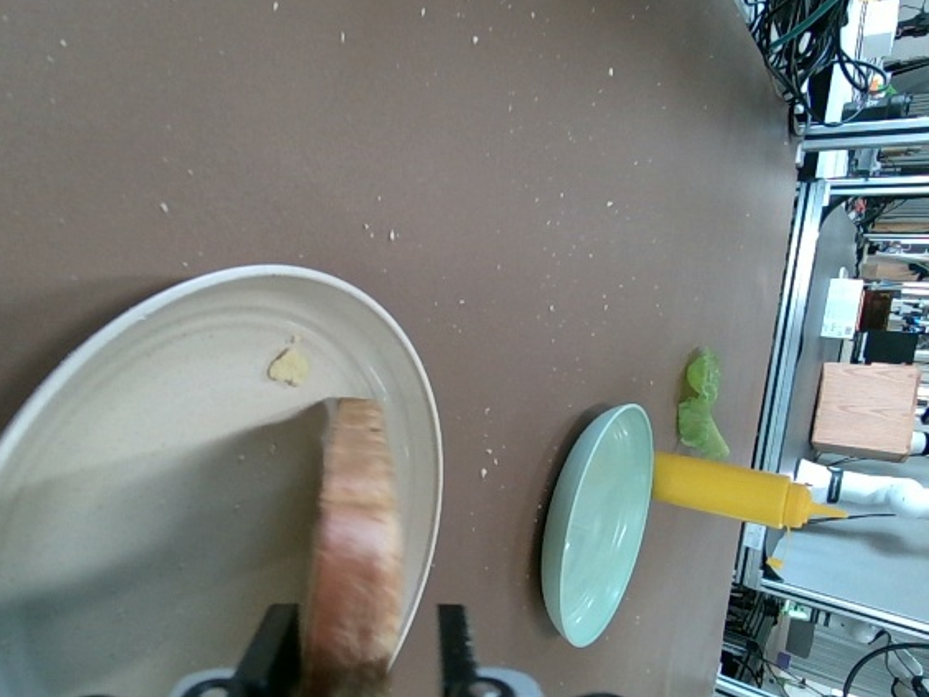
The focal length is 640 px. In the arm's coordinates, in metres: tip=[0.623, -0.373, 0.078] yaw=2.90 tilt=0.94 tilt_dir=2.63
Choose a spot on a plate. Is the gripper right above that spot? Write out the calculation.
Plate: at (135, 519)
Where the gripper would land: (186, 548)
Error right in the picture: about -0.015 m
Error up in the picture: about 0.017 m
Picture right, in the arm's axes = (cos(yaw), sin(yaw)) = (cos(2.90), sin(2.90)) = (-0.971, 0.239)
Picture up, in the arm's axes = (-sin(yaw), cos(yaw)) = (-0.239, -0.971)
Move = error right * picture right + error up * picture up = -0.015 * (-0.971, 0.239) + 0.017 * (-0.239, -0.971) = (0.011, -0.020) m
New position = tip + move = (0.623, -0.373) + (0.011, -0.020) = (0.634, -0.393) m
Distance to move = sqrt(0.011^2 + (-0.020)^2) = 0.023 m
Lined up (within 0.02 m)? 0.023 >= 0.02, so no
